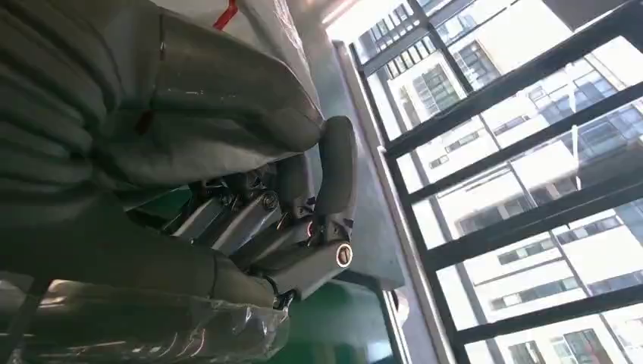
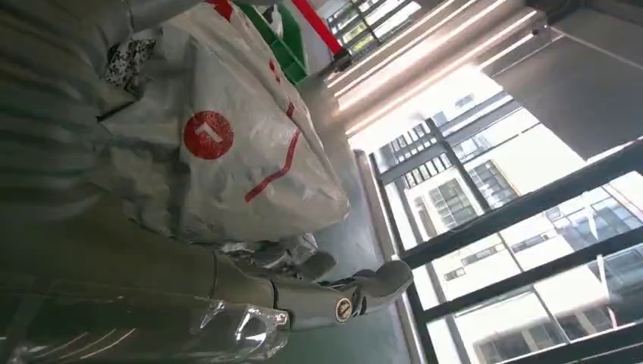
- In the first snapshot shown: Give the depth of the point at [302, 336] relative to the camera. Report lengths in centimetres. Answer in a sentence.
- The camera is separated from the point at [302, 336] by 37.2 cm.
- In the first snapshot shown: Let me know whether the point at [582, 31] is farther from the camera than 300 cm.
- no
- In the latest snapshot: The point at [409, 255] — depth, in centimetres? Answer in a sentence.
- The point at [409, 255] has a depth from the camera of 283.0 cm.
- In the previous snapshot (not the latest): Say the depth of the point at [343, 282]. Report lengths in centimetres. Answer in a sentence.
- Measured from the camera, the point at [343, 282] is 47.7 cm away.
